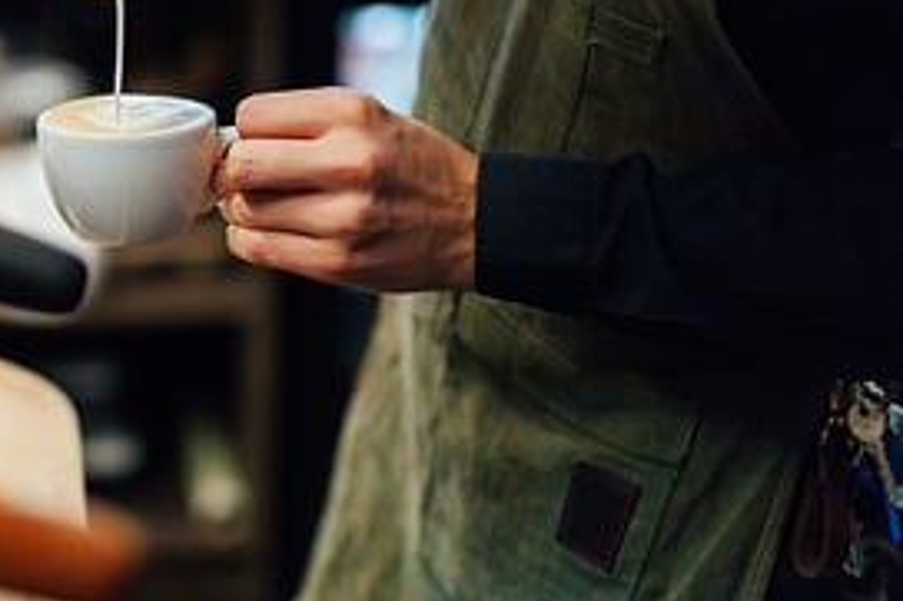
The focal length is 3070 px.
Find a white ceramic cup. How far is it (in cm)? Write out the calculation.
Pixel: (131, 164)
Opposite edges: (41, 164), (214, 164)
Size in the image = 214 - 41 = 173 px
Actual size ~ 8.6 cm
Depth = focal length * actual size / size in the image = 3070 * 8.6 / 173 = 152.6 cm
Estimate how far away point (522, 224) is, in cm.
156.1
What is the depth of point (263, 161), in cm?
154.4
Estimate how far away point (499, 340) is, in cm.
176.8
